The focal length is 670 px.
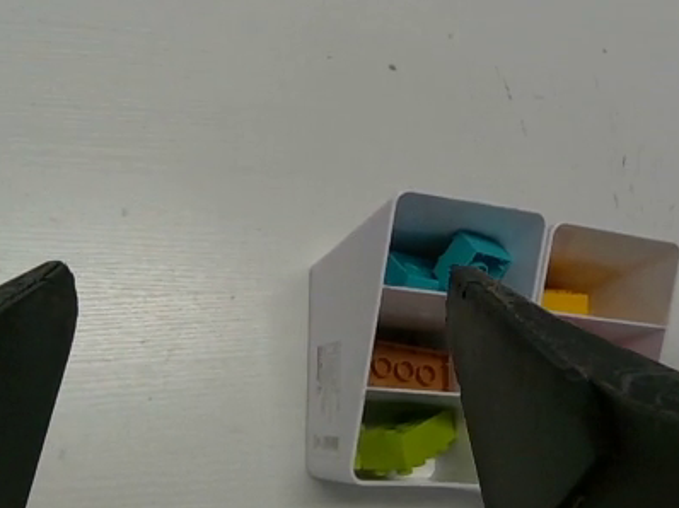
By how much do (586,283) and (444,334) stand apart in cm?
10.8

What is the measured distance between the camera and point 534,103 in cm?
59.8

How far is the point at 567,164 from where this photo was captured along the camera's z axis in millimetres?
591

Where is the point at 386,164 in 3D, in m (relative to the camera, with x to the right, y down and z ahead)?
(0.035, -0.070, 0.519)

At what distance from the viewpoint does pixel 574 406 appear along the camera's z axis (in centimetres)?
8.9

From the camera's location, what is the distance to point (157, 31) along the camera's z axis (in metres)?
0.474

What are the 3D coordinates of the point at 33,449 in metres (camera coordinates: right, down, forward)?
(-0.058, 0.037, 0.124)

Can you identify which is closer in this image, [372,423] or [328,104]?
[372,423]

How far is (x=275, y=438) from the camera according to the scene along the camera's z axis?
0.429 m

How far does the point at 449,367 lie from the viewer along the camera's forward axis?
455 mm

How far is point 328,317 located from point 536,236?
5.25 inches

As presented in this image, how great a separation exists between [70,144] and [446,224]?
0.811 ft

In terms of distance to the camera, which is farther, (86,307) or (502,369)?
(86,307)

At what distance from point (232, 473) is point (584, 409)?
35.9 cm

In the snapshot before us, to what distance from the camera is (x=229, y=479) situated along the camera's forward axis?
41.1 cm

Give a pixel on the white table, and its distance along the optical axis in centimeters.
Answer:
(92, 45), 45.1 centimeters

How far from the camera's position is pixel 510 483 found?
4.44 inches

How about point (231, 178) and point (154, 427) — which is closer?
point (154, 427)
